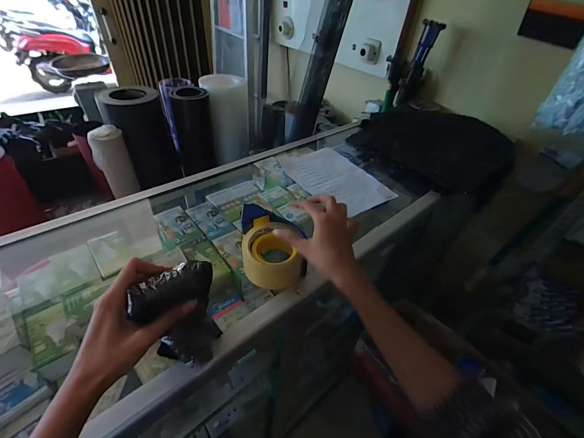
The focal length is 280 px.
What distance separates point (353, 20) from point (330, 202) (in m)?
1.225

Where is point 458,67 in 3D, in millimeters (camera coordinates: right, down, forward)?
(679, -618, 1143)

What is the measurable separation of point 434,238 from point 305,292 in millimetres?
1093

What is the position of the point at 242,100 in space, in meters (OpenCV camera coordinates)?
(-0.265, -0.633, 1.504)

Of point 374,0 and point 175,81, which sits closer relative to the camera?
point 374,0

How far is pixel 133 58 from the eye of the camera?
2.052 meters

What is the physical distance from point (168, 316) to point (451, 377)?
0.961 ft

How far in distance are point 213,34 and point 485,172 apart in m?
2.004

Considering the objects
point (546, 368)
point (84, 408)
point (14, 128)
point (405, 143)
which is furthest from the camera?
point (14, 128)

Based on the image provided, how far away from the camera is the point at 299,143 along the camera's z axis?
81.4cm

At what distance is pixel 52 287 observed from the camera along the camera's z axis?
0.507 m

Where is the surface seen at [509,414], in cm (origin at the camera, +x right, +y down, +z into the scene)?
(20.6, 18.6, 26.6)

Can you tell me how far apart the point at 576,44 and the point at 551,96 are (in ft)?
0.441

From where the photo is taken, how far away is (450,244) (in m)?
1.232

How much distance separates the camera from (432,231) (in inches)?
50.92

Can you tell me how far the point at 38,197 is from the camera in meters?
1.345

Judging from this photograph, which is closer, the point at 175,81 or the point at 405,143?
the point at 405,143

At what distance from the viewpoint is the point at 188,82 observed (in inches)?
56.21

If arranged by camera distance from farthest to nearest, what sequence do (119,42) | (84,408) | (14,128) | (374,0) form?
1. (119,42)
2. (14,128)
3. (374,0)
4. (84,408)

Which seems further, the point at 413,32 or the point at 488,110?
the point at 413,32

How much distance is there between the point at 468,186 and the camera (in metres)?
0.817

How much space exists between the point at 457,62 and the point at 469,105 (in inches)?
7.06

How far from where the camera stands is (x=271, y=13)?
1.651 meters
